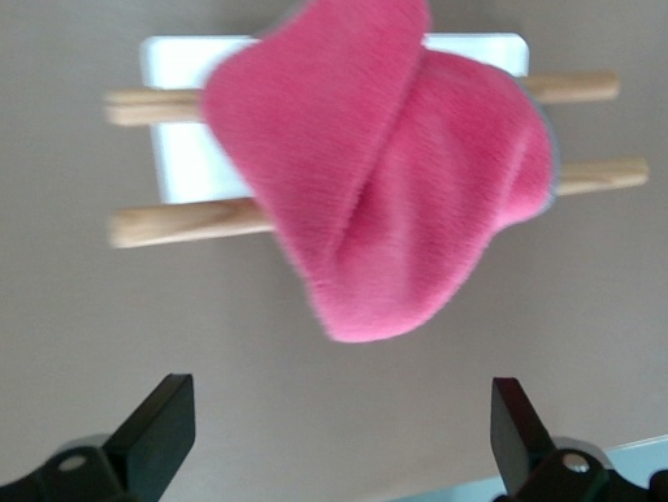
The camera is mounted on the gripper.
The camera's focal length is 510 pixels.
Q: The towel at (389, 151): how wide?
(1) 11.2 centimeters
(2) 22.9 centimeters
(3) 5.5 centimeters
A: 1
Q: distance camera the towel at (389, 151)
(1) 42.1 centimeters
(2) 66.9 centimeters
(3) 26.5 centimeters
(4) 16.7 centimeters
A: 4
